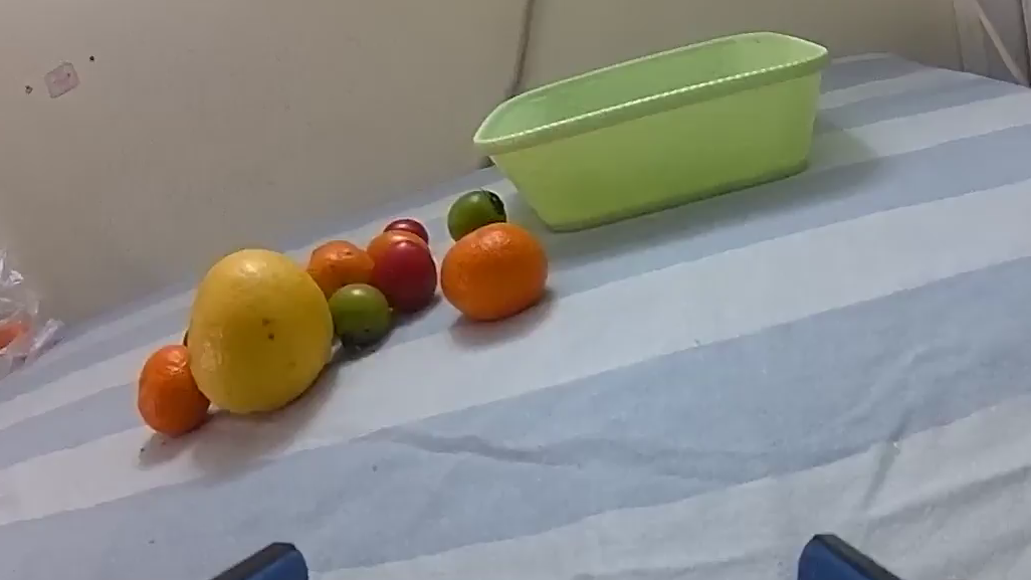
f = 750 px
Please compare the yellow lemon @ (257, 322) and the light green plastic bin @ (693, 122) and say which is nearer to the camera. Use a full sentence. The yellow lemon @ (257, 322) and the light green plastic bin @ (693, 122) differ in depth, and the closer of them is the yellow lemon.
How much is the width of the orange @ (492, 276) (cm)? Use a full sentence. To grasp the orange @ (492, 276), the gripper must open about 4.2 cm.
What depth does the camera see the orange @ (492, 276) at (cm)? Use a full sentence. The camera sees the orange @ (492, 276) at a depth of 28.5 cm.
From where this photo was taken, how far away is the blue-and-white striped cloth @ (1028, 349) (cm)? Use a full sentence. Seen from the camera, the blue-and-white striped cloth @ (1028, 349) lies at a depth of 18.0 cm.
